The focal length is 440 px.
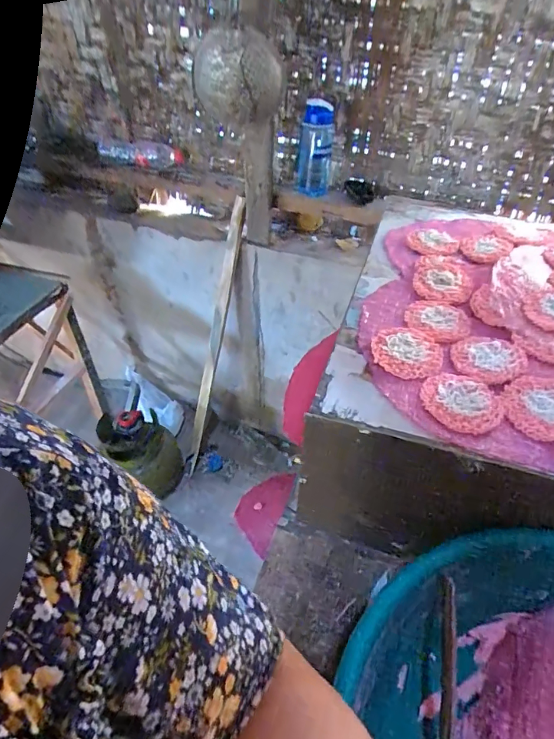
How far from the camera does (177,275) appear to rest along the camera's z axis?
129.6 centimetres

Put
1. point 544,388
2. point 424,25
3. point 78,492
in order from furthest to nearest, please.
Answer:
point 424,25 → point 544,388 → point 78,492

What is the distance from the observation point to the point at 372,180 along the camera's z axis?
1.129m

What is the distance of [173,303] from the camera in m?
1.362

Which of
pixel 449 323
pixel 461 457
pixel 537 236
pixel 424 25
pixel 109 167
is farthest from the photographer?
pixel 109 167

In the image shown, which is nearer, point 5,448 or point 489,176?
point 5,448

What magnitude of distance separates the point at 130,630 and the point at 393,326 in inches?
17.29

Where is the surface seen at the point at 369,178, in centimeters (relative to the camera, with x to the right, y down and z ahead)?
(24.2, -49.8, 114.2)

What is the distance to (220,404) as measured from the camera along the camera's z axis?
5.410 ft

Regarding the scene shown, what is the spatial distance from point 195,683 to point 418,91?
117.9 cm

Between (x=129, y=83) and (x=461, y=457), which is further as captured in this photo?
(x=129, y=83)

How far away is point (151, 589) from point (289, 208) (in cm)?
110.3

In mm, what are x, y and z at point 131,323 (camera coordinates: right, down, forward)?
(-509, -159, 1530)

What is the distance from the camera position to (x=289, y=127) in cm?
106.9

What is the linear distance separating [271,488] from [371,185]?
984 millimetres

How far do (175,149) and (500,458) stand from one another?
1131 millimetres

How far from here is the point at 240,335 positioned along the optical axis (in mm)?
1395

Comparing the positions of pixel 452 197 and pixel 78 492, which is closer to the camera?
pixel 78 492

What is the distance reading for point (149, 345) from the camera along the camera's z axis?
1562 millimetres

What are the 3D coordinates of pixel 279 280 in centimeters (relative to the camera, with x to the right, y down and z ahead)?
(0.6, -24.2, 119.9)

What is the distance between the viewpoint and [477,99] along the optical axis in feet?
3.070

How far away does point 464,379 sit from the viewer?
48.4 centimetres

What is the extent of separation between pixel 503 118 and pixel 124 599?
112.3 cm
